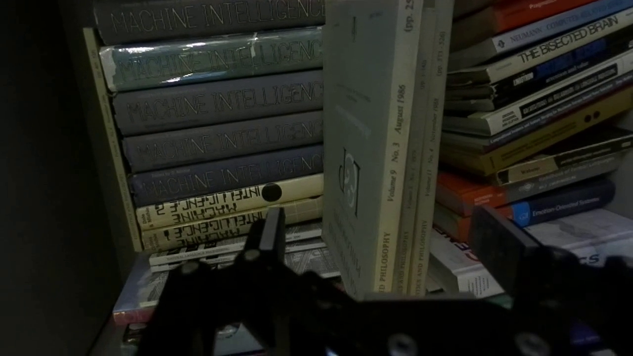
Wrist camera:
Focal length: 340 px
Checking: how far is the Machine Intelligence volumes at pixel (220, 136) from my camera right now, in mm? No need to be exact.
366 mm

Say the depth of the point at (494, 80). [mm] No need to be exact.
401 mm

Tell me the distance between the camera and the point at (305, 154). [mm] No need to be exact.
387 mm

